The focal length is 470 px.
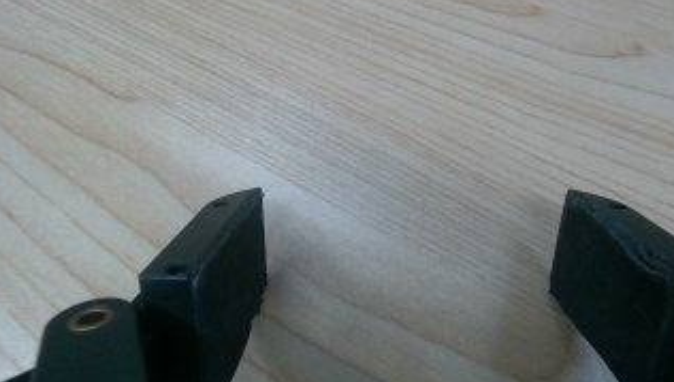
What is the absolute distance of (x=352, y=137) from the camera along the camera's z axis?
0.126 metres

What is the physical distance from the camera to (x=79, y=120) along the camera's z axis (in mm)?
135

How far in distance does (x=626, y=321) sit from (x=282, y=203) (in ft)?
0.255

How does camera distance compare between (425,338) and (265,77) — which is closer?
(425,338)

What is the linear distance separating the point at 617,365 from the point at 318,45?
11.5 centimetres

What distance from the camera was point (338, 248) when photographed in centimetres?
11.0

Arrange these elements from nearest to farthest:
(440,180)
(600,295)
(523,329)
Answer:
(600,295), (523,329), (440,180)

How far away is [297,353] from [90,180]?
0.072 meters

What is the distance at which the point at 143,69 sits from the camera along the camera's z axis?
0.144 m

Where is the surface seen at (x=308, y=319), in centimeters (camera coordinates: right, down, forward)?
(-0.6, 2.8, 10.2)

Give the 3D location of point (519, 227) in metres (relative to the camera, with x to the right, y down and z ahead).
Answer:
(0.044, 0.009, 0.110)

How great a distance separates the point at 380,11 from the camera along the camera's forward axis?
5.94 inches

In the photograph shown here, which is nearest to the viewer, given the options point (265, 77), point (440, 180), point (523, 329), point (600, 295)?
point (600, 295)

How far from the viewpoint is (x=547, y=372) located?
9.3 cm

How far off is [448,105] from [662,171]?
0.058 meters

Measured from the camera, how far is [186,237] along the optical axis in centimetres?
7.6

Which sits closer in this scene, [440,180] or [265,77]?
[440,180]

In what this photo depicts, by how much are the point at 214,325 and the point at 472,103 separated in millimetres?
93

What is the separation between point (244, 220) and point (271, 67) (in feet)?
0.234

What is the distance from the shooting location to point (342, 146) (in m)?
0.125

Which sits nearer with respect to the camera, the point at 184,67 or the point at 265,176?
the point at 265,176

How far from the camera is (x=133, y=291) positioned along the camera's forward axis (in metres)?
0.108

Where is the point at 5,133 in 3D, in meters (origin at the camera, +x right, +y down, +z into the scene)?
(-0.092, -0.016, 0.134)
